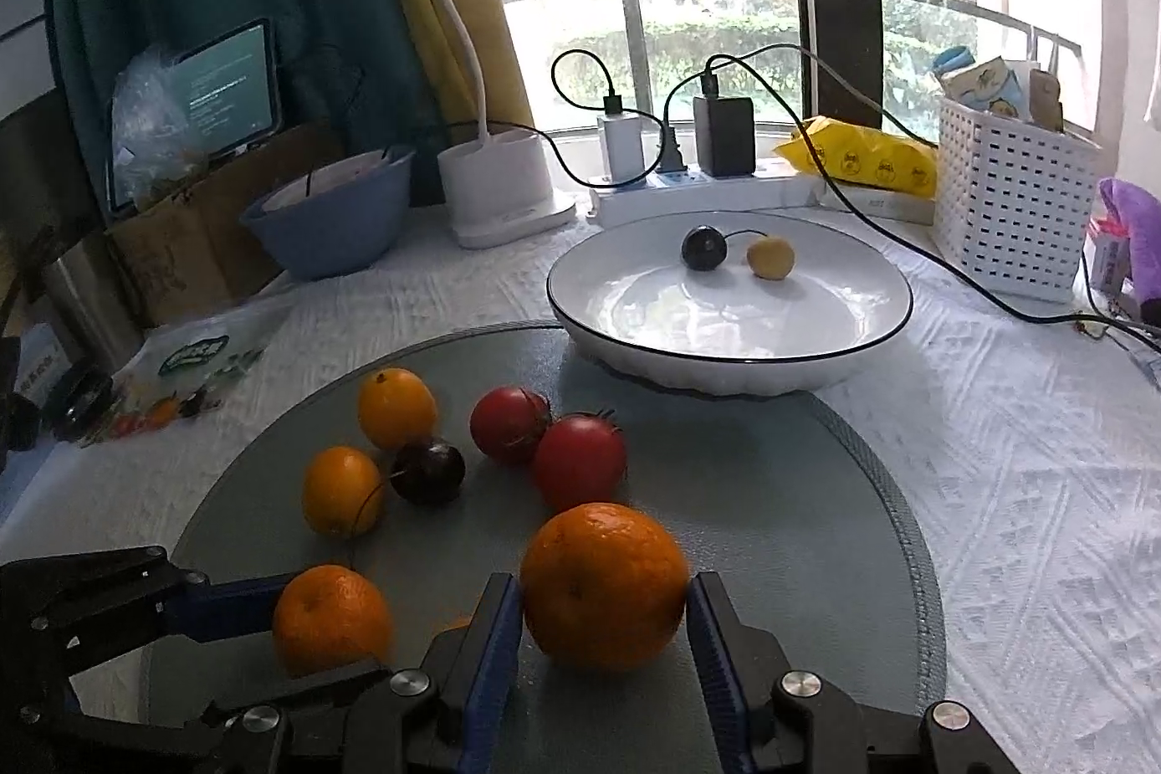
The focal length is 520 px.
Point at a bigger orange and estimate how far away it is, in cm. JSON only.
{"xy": [603, 570], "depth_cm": 11.3}
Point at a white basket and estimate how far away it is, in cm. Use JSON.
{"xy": [998, 241], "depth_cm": 22.4}
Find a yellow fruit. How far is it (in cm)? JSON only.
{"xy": [399, 412], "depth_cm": 18.9}
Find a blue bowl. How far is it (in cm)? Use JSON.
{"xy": [329, 222], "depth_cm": 32.7}
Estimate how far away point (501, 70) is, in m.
0.350
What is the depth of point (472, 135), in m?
0.403
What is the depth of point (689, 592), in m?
0.115
